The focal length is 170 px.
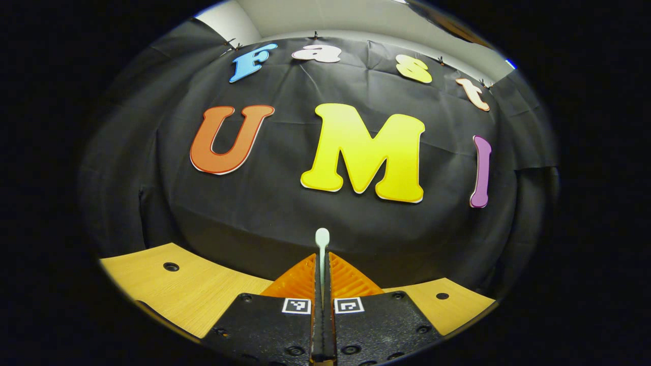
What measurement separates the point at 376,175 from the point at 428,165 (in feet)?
0.59

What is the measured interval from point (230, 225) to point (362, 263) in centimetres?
34.9

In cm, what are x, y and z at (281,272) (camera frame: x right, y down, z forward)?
(-10.9, 24.6, 35.1)

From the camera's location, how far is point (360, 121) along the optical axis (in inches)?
16.01

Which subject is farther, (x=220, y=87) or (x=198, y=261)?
(x=220, y=87)

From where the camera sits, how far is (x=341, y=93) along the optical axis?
42.3 cm

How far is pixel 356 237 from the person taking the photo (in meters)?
0.36

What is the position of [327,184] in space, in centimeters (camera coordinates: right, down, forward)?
(0.7, -0.6, 38.2)

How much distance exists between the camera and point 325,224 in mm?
366

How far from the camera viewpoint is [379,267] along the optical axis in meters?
0.36

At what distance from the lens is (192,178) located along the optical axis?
0.37m

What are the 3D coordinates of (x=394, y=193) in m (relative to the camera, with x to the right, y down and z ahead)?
(0.177, 0.019, 0.385)

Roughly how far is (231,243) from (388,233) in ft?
1.33

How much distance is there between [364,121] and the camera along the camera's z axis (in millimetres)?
409

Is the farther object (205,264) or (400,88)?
(400,88)

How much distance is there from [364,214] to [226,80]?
0.78 m

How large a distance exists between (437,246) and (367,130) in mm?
440

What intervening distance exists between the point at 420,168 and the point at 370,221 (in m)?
0.22

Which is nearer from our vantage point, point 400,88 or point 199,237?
point 199,237

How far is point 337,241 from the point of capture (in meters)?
0.36

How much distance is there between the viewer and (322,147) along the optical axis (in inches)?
15.55
